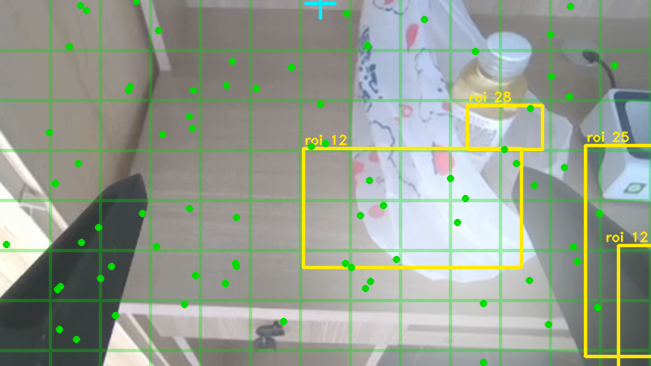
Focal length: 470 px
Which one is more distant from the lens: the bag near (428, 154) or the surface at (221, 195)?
the surface at (221, 195)
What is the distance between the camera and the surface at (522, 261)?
442 mm
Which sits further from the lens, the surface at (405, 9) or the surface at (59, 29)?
the surface at (405, 9)
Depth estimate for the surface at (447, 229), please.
458 mm
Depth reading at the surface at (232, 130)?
586 mm
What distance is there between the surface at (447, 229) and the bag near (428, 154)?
73 mm
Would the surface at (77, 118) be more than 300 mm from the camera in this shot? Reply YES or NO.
YES
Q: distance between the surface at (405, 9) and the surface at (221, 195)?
274 mm
